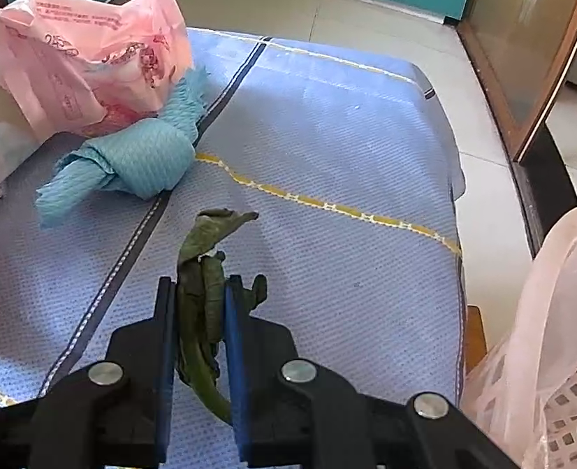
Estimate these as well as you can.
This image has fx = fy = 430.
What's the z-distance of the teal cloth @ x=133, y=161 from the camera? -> Approximately 19.2 cm.
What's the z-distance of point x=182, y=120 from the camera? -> Approximately 21.1 cm.
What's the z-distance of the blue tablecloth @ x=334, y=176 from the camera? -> Approximately 24.3 cm.
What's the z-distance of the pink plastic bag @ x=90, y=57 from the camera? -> Approximately 18.6 cm.
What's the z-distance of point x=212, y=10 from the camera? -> Approximately 129.0 cm.
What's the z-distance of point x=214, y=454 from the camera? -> Approximately 14.3 cm.
